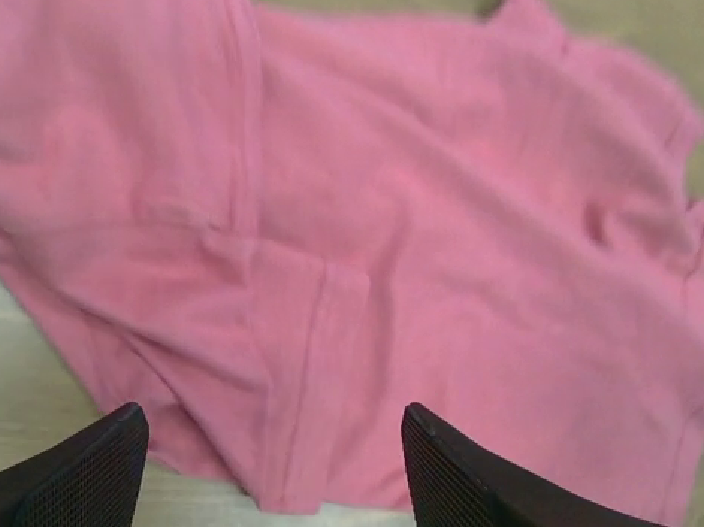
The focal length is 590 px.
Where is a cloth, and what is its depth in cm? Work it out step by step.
Pixel: (280, 224)
Edges: (274, 510), (287, 13)
Apparent size = √((287 − 274)² + (510 − 13)²) = 497 px
Actual size ≈ 22.6 cm
Distance = focal length × actual size / apparent size = 590 × 22.6 / 497 = 26.8 cm
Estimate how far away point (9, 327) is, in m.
0.226
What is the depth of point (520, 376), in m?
0.320
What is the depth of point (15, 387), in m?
0.227
